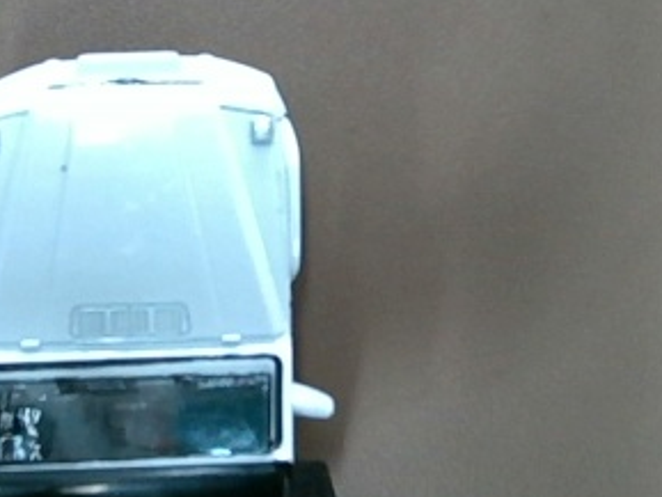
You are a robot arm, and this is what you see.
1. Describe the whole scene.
A white toy vehicle that looks like a jeep is seen from above on the left side of the view, with its hood, windshield and one side mirror visible. It sits on a plain brown surface, and the right side of the picture is empty. Part of the vehicle is cut off by the left and bottom edges.
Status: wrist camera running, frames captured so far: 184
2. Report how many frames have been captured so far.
So far, 184 frames have been captured.
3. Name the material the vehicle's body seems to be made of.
Painted metal or hard plastic
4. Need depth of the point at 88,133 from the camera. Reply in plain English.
Looks like 11.7 cm.
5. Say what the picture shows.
The picture shows the front part of a white toy jeep on a plain brown surface, seen from above.
